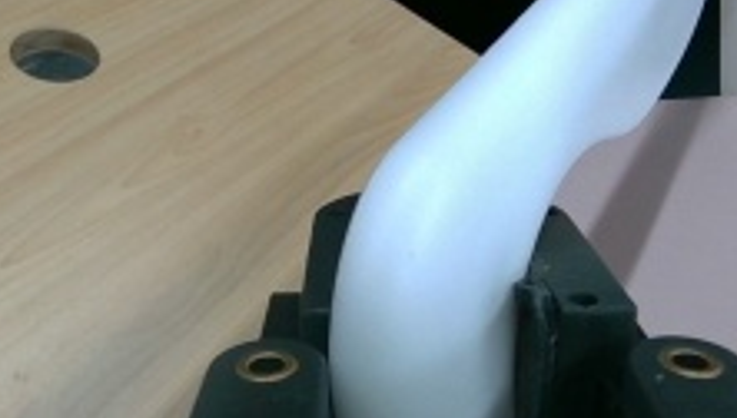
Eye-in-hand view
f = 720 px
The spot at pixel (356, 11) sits 56.8 centimeters from the camera.
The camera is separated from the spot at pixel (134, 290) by 35.0 centimeters.
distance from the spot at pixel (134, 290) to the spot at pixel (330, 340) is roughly 28.5 centimeters
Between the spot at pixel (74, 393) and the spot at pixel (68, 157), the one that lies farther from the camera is the spot at pixel (68, 157).
